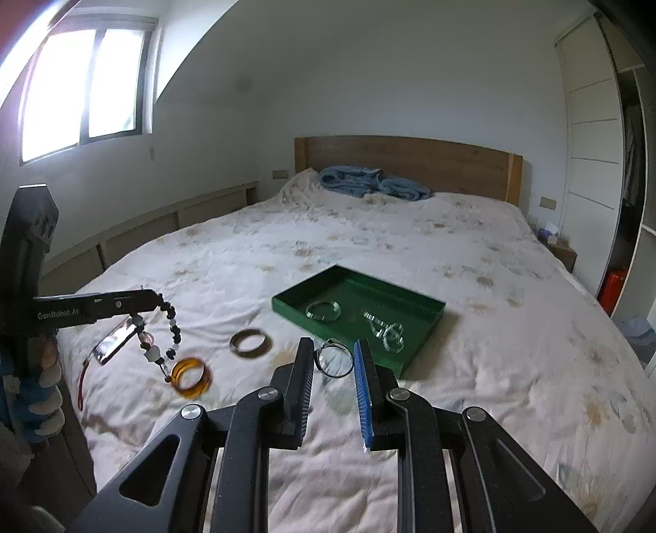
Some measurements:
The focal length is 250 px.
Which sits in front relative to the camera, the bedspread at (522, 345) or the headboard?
the bedspread
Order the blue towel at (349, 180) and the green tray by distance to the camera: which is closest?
the green tray
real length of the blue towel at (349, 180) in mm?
403mm
